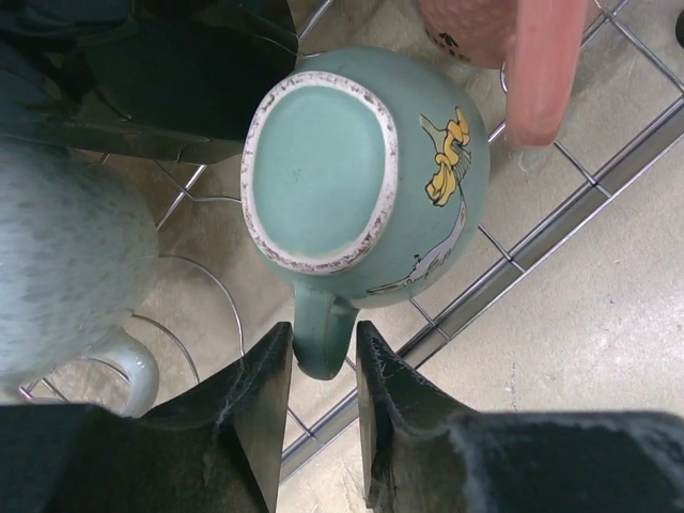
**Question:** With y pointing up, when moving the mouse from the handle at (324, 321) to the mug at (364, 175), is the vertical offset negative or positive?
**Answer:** positive

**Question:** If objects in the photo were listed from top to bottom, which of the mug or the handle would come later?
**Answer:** the handle

